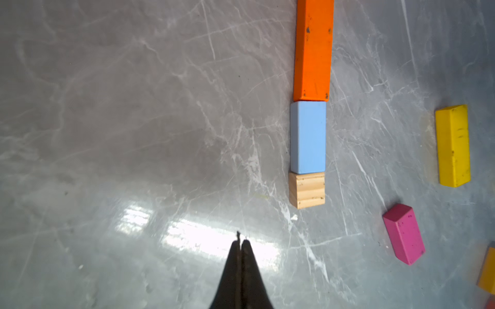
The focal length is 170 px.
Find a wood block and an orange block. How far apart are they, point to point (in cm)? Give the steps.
Wood block: pixel (306, 186), depth: about 15.8 cm
Orange block: pixel (315, 11), depth: about 14.7 cm
Gap in the image plane: about 14.1 cm
Depth gap = 15.8 - 14.7 = 1.1 cm
Distance = sqrt(gap in the image plane^2 + depth gap^2) = sqrt(14.1^2 + 1.1^2) = 14.1 cm
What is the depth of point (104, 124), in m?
0.128
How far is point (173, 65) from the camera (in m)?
0.136
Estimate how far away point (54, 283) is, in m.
0.127
